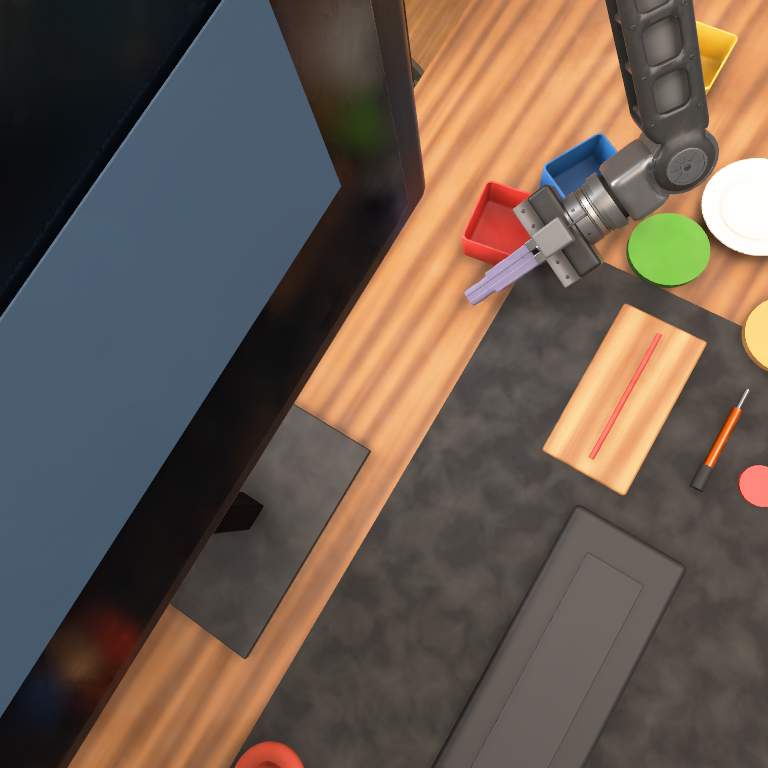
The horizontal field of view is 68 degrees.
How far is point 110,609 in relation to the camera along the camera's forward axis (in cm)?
37.0

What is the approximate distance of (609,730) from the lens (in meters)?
0.64

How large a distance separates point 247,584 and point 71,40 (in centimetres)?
66.4

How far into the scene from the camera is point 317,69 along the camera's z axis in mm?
275

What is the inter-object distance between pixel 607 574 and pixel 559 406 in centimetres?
20.5

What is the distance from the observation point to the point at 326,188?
1.093ft

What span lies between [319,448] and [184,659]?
0.32 metres

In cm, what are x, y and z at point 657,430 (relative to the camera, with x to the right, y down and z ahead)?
(33.3, 5.7, 69.3)

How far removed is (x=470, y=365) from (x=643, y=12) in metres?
0.41

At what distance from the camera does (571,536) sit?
2.213ft

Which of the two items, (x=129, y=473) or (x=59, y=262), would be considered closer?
(x=59, y=262)

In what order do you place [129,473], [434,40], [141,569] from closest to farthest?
[129,473] < [141,569] < [434,40]

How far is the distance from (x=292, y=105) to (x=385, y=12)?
0.333 ft

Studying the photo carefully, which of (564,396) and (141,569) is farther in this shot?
(564,396)

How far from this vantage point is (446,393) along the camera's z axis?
748 millimetres

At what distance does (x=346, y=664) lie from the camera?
27.30 inches

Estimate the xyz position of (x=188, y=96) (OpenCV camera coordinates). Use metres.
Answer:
(-0.071, -0.105, 0.208)

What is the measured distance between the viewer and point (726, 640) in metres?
0.64

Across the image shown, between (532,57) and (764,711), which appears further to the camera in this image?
(532,57)

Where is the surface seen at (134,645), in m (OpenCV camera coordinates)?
(-0.191, 0.200, 0.436)

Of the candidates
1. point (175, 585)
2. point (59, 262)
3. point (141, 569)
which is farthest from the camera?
point (175, 585)

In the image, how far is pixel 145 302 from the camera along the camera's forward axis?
0.24m

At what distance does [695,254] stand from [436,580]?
20.78 inches
